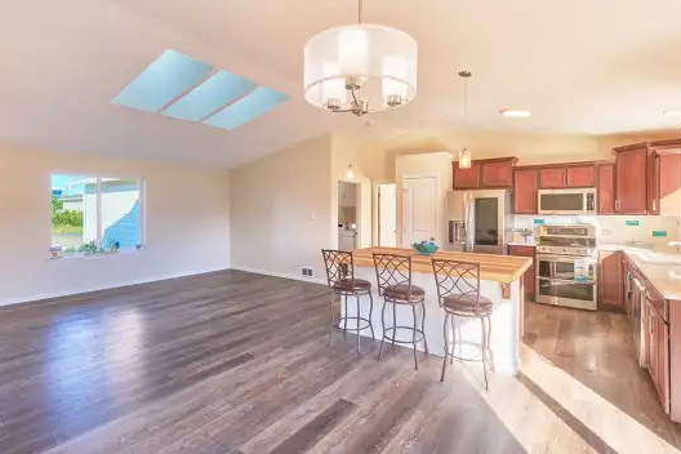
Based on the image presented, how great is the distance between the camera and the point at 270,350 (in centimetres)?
375

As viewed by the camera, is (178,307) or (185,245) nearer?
(178,307)

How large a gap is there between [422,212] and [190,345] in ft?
13.7

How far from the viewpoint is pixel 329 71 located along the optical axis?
168 centimetres

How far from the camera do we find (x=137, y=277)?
6939mm

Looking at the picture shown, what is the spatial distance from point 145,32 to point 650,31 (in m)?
3.81

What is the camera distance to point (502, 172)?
5.82 meters

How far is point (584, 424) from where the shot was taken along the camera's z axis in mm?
2427

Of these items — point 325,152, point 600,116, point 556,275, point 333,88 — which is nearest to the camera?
point 333,88

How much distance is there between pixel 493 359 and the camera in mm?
3316

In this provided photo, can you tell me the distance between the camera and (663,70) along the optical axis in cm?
283

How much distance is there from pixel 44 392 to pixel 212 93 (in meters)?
3.82

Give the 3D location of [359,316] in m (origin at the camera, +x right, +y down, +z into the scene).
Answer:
(0.20, 0.94, 4.02)

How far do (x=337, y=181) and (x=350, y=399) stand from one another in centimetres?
455

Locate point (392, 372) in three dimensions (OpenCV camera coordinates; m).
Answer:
(0.45, 1.22, 3.24)

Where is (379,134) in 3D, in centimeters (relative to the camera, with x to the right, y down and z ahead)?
(77, -180, 730)

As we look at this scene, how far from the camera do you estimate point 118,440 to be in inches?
92.1

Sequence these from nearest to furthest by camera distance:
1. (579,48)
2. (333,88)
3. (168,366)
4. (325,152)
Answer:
(333,88) → (579,48) → (168,366) → (325,152)

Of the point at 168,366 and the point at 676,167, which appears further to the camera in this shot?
the point at 676,167

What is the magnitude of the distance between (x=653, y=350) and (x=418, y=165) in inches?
173

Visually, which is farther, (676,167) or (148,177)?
(148,177)

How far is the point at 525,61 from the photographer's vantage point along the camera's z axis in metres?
3.01

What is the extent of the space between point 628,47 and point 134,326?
5.35 metres
